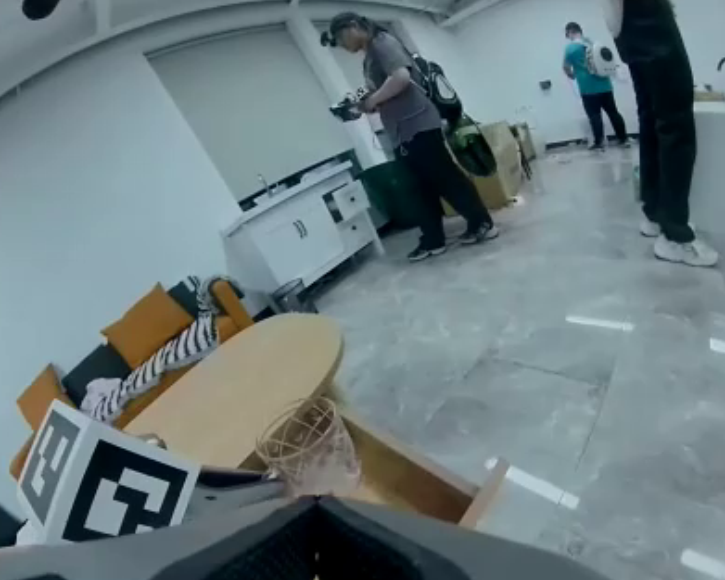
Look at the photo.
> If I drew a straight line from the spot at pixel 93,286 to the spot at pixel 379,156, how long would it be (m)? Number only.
2.93
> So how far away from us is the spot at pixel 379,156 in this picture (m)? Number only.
3.11
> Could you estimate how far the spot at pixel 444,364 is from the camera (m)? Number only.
0.94
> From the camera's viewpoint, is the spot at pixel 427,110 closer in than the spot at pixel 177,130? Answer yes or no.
yes
